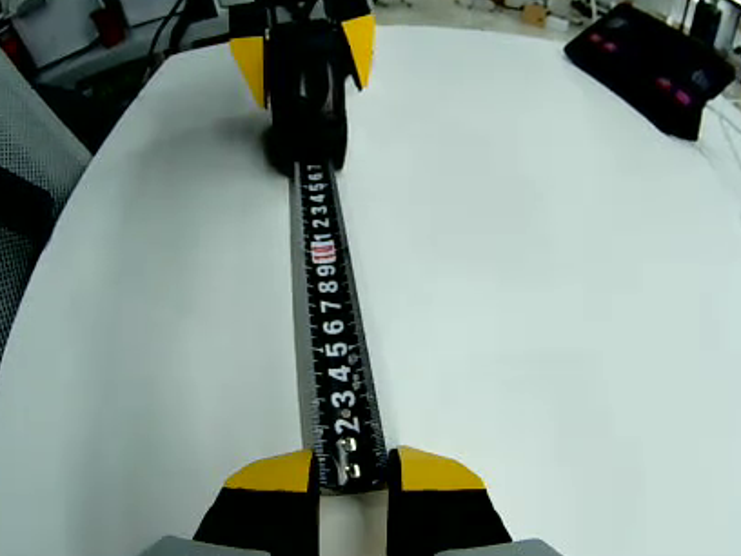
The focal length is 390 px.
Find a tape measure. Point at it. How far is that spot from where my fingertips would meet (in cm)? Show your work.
Where the fingertips would meet: at (365, 438), depth: about 12.5 cm
Tape measure: at (336, 384), depth: about 13.5 cm
Forward = object depth - fingertip depth = 13.5 - 12.5 = 1.0 cm
Right of the fingertips: about -1.0 cm
Down from the fingertips: about -1.8 cm
Distance = sqrt(forward^2 + right^2 + down^2) = sqrt(1.0^2 + (-1.0)^2 + (-1.8)^2) = 2.3 cm
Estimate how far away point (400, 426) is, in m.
0.134
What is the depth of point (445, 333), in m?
0.161
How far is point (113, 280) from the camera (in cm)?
18.5
